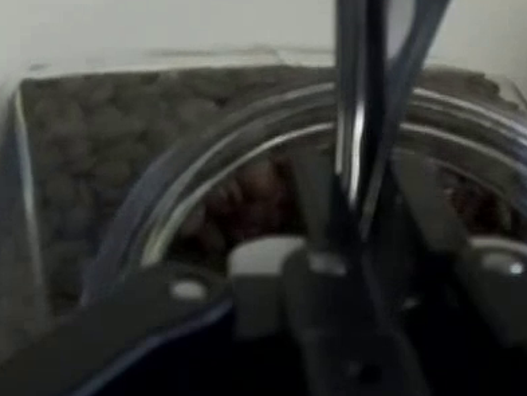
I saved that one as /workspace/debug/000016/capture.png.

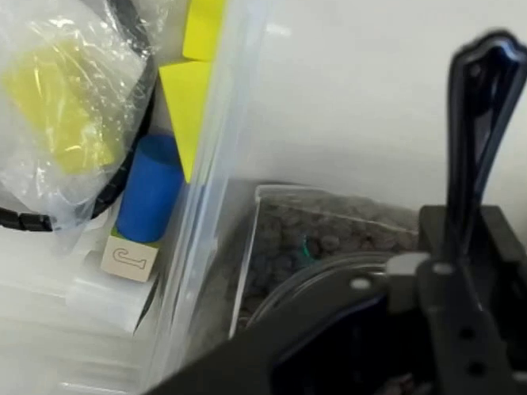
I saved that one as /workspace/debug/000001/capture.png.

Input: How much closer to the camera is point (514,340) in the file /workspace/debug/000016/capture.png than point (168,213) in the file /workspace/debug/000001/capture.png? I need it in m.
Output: 0.249 metres.
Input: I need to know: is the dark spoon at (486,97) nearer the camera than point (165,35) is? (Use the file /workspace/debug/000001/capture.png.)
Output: Yes.
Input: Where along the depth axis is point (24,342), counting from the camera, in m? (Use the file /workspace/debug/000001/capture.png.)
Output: ~0.469 metres.
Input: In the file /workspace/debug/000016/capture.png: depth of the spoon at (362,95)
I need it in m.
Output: ~0.150 metres.
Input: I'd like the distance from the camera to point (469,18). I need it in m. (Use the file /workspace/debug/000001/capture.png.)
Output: ~0.296 metres.
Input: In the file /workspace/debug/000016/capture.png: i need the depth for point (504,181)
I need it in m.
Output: ~0.211 metres.
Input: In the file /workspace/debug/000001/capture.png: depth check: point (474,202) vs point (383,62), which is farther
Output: Point (383,62).
